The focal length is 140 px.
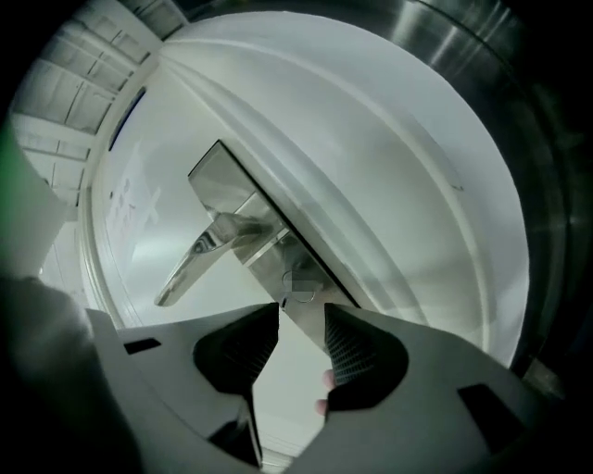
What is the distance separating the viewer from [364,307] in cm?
13.6

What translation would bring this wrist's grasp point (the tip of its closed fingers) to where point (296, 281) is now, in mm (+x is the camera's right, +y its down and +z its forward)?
(5, -5, 35)

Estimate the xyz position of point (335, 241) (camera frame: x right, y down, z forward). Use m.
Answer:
(0.031, 0.004, 0.112)

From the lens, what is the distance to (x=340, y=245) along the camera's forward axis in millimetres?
112

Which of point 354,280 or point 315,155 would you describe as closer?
point 315,155

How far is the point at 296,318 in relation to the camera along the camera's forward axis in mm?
148

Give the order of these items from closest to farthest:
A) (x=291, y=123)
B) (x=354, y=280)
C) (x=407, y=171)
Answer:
(x=407, y=171) → (x=291, y=123) → (x=354, y=280)

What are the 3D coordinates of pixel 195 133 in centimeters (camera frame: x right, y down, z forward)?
(-15.5, -15.6, 15.6)

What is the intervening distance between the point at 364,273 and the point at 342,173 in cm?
8.5

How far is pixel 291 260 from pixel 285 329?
0.305 feet

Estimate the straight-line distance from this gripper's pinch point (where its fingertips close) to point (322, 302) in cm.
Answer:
5.1

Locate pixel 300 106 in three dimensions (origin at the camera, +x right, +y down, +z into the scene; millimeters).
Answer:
(3, -116, 98)

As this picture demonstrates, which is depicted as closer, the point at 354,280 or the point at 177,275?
the point at 177,275

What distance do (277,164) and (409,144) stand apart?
109 mm

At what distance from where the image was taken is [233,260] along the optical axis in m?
0.160

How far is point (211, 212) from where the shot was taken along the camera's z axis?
157mm

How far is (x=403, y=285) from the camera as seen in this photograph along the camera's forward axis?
4.08 inches

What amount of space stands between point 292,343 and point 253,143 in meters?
0.236

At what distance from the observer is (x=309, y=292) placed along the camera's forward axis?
5.55 inches

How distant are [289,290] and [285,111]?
0.582 ft

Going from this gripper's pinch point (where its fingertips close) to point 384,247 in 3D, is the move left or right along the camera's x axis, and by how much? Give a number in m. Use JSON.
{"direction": "right", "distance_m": 0.077}

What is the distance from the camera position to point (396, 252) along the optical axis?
0.101 meters

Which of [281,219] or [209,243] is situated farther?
[281,219]

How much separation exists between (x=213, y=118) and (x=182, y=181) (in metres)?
0.105

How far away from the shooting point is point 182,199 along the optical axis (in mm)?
167

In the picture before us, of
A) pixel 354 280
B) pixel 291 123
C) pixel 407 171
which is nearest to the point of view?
pixel 407 171

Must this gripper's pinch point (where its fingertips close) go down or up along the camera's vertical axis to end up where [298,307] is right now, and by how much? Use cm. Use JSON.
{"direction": "down", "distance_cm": 2.7}
